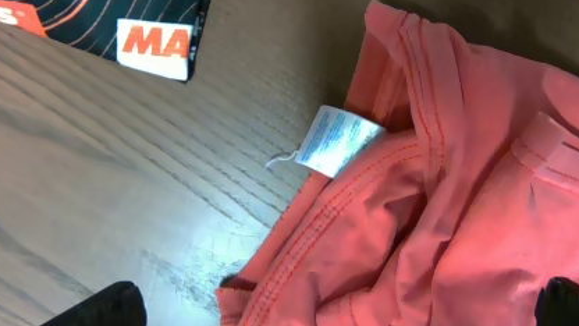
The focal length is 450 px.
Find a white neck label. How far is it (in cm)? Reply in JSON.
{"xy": [338, 142], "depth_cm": 21.2}
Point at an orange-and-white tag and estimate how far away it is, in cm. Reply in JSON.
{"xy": [157, 43], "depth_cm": 20.2}
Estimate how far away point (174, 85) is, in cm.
21.6
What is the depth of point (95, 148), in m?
0.218
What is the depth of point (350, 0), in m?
0.214
